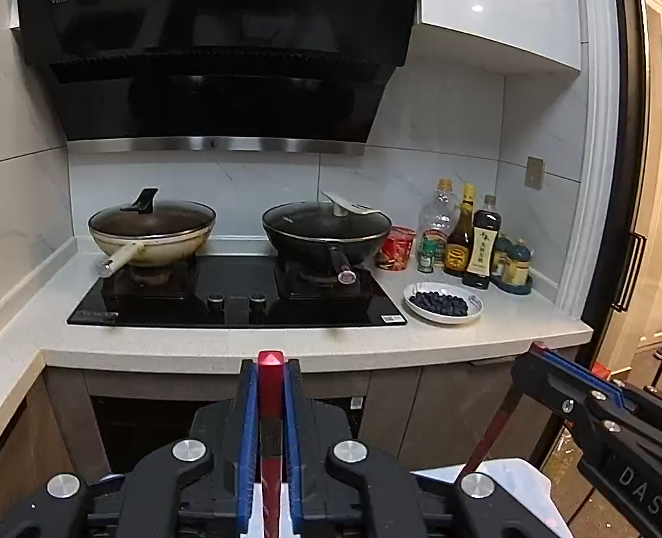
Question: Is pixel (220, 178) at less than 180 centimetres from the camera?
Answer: yes

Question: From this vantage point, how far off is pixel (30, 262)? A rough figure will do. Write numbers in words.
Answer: eighty-three centimetres

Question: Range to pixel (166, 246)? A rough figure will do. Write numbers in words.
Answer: eighty-five centimetres

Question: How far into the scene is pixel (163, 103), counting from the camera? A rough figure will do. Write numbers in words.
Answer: ninety-six centimetres

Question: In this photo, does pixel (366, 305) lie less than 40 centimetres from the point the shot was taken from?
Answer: no

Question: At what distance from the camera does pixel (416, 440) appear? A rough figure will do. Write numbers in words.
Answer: ninety-four centimetres

